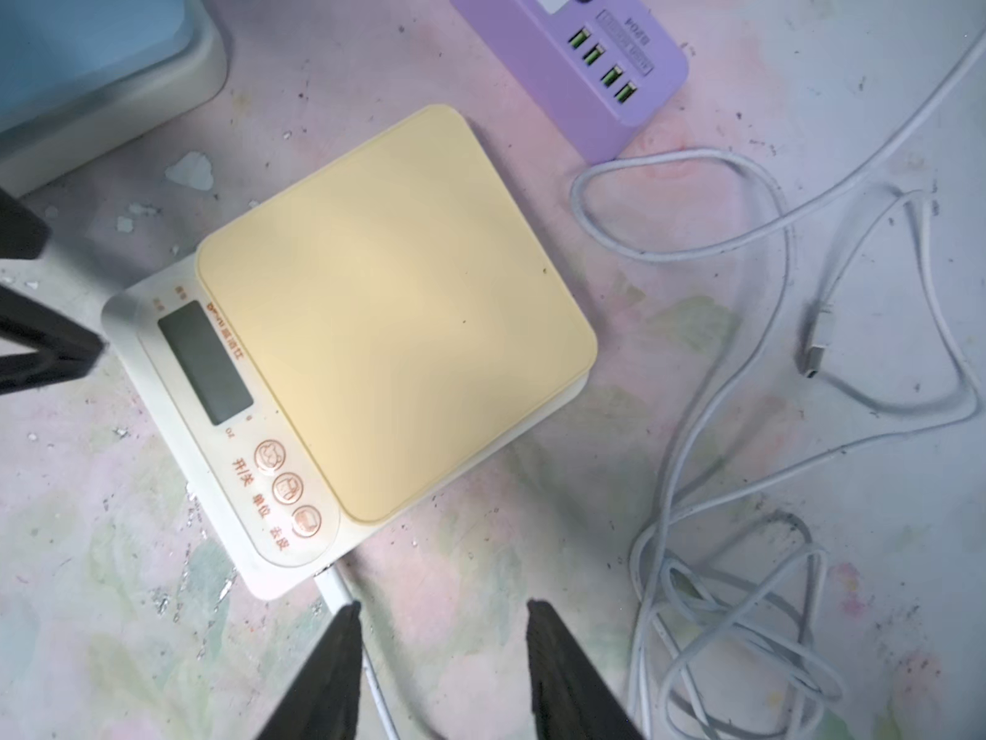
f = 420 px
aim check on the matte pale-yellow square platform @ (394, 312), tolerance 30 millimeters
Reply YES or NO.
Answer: NO
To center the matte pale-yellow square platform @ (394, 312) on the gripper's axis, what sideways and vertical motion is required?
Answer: left 18 millimeters; up 36 millimeters
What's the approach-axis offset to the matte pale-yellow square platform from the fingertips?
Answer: 101 millimeters
